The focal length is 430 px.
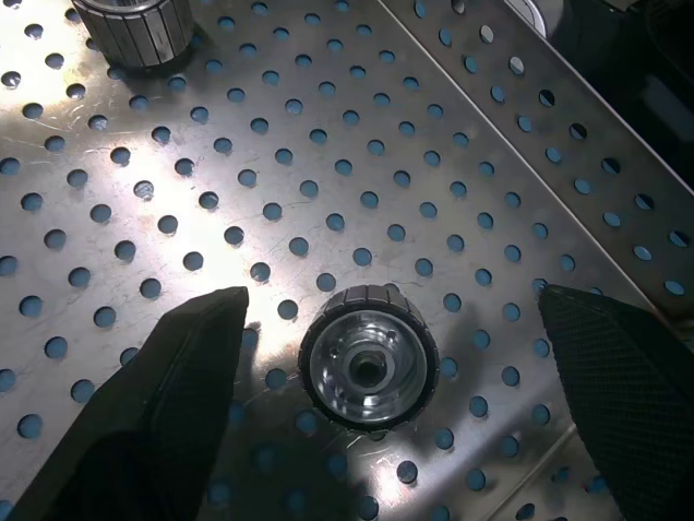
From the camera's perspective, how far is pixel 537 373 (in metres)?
0.133

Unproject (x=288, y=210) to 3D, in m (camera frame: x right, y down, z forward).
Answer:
(-0.019, -0.016, 0.138)

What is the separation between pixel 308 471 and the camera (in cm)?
11.6

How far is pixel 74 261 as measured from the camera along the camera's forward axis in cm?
12.4

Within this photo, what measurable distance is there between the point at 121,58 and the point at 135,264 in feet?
0.237

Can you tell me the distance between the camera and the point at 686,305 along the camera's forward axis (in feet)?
0.442

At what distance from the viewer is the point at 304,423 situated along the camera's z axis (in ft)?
0.394

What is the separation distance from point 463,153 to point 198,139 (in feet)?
0.306

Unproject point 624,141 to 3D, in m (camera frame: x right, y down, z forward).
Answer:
(0.087, -0.037, 0.132)

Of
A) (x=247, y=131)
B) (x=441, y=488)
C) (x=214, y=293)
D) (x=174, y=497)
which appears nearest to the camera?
(x=174, y=497)

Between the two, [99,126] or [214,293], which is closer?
[214,293]

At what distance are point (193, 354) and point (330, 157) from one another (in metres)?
0.093

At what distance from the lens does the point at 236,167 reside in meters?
0.140

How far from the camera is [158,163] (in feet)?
0.451

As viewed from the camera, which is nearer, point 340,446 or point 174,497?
point 174,497

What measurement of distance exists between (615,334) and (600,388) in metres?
0.011

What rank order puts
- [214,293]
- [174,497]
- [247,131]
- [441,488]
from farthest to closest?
[247,131], [441,488], [214,293], [174,497]

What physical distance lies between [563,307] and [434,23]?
12.0cm

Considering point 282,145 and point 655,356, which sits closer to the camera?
point 655,356

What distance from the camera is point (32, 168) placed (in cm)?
13.1

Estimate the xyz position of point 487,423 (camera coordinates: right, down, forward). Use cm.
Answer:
(4.2, 4.9, 12.6)

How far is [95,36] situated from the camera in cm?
13.7
